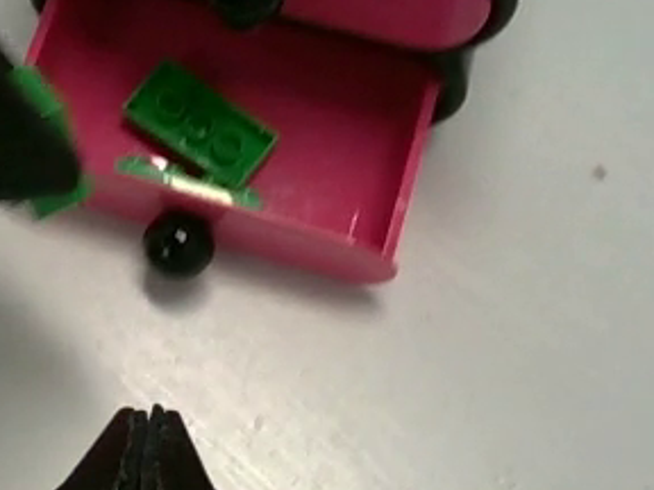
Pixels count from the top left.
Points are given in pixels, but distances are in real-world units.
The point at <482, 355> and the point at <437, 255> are 5 cm apart.
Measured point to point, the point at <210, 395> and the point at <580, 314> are 17 cm apart.
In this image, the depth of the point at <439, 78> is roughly 39 cm.
